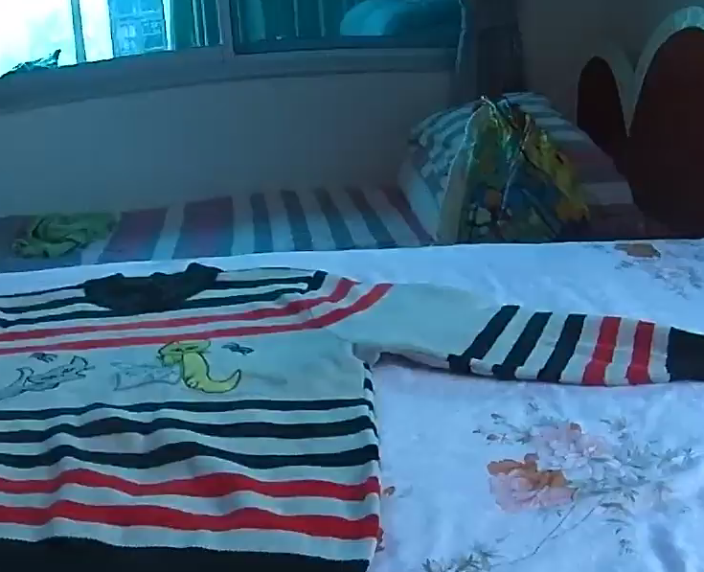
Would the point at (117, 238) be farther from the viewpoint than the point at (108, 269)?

Yes

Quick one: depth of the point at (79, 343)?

0.65 m

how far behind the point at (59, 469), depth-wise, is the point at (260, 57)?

1.71 m

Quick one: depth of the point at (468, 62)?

2.19 m

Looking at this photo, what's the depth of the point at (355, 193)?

2.24 m

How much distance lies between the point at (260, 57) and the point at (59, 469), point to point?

1.91 m

